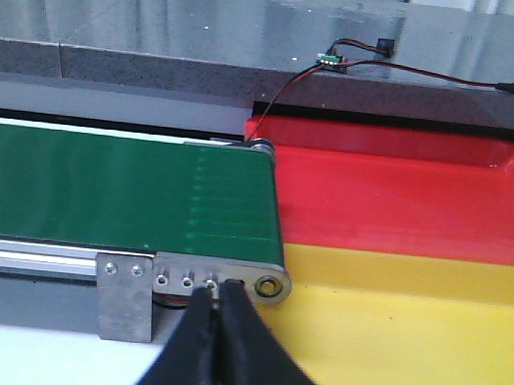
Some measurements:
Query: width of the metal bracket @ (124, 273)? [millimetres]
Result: 32
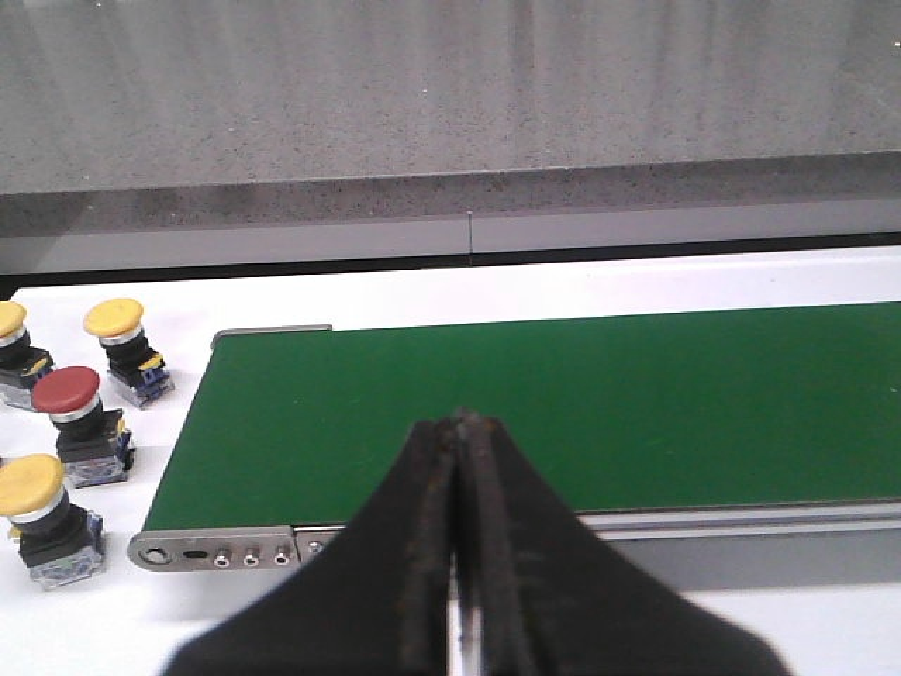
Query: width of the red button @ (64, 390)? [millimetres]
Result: 37
